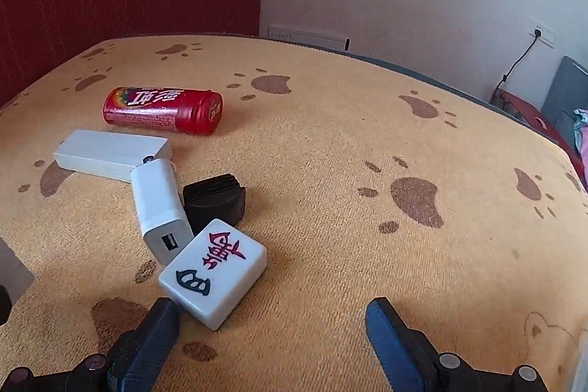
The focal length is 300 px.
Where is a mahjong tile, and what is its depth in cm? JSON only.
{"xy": [213, 271], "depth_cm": 11.5}
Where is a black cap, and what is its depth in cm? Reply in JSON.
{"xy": [216, 201], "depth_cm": 13.7}
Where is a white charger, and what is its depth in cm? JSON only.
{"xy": [160, 216], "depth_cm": 11.7}
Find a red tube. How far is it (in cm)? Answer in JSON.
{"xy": [163, 110], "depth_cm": 18.2}
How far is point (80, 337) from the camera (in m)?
0.11
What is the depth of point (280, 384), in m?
0.10
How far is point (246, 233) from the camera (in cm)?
15.0
